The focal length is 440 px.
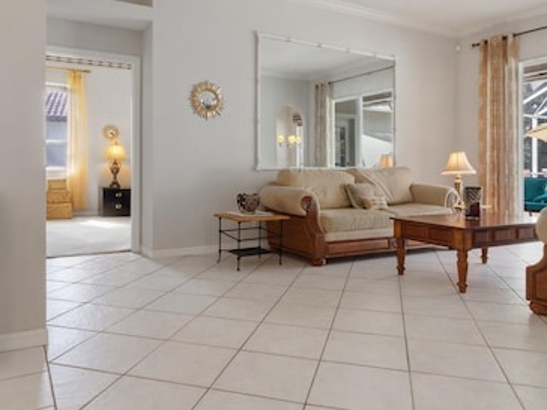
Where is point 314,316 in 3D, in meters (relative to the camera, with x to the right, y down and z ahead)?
(0.25, 0.69, 2.84)

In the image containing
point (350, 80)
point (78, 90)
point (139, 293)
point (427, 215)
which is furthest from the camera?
point (78, 90)

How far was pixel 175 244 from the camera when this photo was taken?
4.59 m

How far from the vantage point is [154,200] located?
14.5 ft

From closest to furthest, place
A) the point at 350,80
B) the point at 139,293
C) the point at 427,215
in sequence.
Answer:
1. the point at 139,293
2. the point at 427,215
3. the point at 350,80

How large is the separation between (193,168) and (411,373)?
3154 millimetres

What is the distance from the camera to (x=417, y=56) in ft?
20.6

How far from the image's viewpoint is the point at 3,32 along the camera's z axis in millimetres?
2144

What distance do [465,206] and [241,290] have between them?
220 centimetres

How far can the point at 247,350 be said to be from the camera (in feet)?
7.49

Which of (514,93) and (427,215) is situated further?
(514,93)

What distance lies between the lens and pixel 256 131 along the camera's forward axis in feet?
16.3

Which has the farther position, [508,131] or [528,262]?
[508,131]

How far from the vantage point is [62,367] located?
82.2 inches

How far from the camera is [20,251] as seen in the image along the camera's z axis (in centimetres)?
228

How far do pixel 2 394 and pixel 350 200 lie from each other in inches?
149

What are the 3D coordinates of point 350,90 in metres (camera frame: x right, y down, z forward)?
(1.01, -1.52, 5.73)

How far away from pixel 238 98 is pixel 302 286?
233 cm

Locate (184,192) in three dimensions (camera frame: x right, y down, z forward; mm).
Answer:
(-949, -136, 4579)

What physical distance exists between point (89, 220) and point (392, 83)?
18.5 feet

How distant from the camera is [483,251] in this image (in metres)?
4.43

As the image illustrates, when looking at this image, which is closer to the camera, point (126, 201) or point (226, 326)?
point (226, 326)

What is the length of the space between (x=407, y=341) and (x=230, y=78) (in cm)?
337
